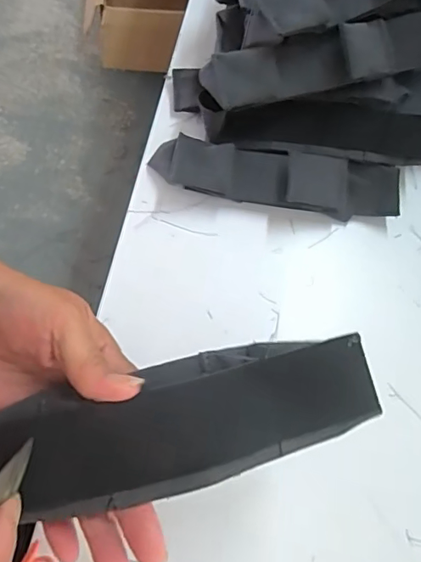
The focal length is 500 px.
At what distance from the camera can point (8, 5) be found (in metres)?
1.62

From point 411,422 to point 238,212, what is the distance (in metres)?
0.20

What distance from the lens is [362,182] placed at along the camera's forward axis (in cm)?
42.4

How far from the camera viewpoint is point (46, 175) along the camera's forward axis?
4.347 ft

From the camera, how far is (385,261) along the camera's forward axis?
1.401ft

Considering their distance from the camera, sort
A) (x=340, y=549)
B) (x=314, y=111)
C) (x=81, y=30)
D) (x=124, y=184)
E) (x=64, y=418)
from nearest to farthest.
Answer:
(x=64, y=418), (x=340, y=549), (x=314, y=111), (x=124, y=184), (x=81, y=30)

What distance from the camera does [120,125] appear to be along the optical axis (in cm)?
139.2

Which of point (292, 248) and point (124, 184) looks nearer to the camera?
point (292, 248)

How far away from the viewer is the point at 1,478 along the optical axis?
243mm

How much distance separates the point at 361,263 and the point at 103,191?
0.99m

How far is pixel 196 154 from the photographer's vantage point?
0.41m

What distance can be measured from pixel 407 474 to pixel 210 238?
21.8 cm

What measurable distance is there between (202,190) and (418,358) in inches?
8.35

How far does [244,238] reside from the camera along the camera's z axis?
425 millimetres

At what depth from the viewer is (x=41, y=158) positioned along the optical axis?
1346mm

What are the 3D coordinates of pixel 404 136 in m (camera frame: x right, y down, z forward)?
(0.164, -0.127, 0.414)

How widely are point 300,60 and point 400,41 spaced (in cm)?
10.4

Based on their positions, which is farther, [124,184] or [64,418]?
[124,184]

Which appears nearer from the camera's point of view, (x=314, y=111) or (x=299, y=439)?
(x=299, y=439)

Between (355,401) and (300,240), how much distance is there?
0.19 metres

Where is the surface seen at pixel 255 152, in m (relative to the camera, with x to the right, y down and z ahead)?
(0.040, -0.118, 0.430)

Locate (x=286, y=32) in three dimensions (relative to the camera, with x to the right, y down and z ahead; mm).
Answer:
(59, -195, 359)

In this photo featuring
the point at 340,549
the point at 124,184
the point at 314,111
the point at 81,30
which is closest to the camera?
the point at 340,549
